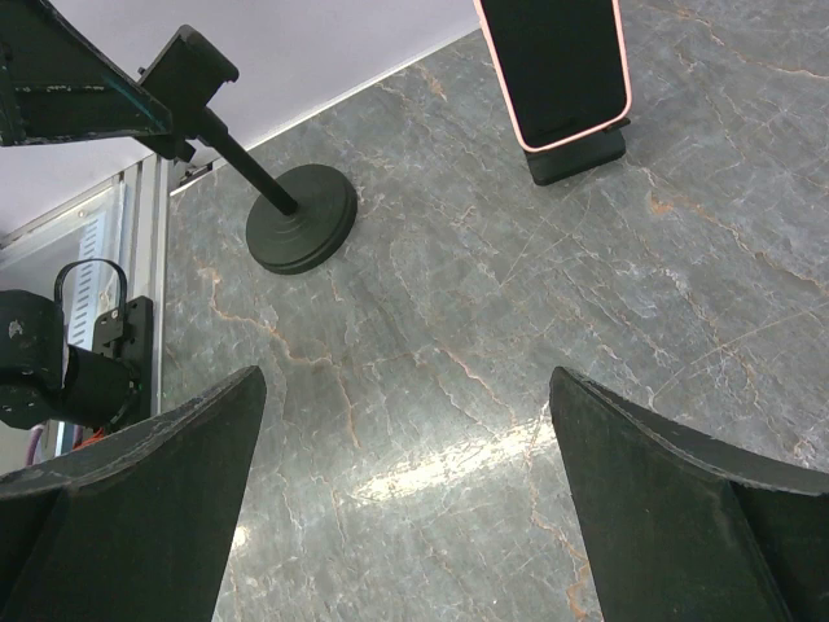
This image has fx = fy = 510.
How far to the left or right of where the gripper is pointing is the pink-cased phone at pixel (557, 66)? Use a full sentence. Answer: The side offset from the fingertips to the pink-cased phone at pixel (557, 66) works out to 93 millimeters right.
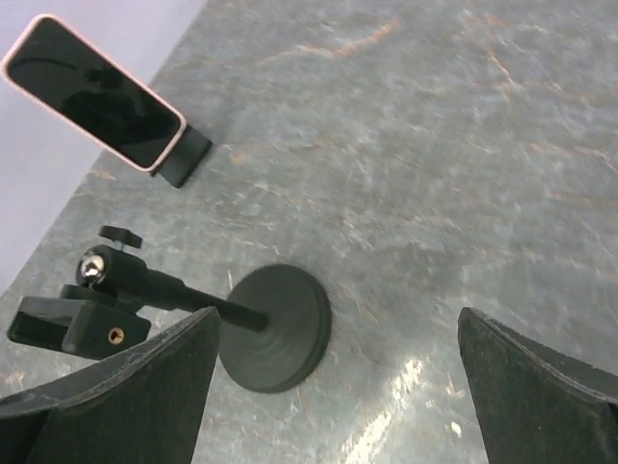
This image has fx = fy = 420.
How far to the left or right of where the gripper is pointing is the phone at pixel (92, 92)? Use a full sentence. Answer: The side offset from the fingertips to the phone at pixel (92, 92) works out to 241 millimeters left.
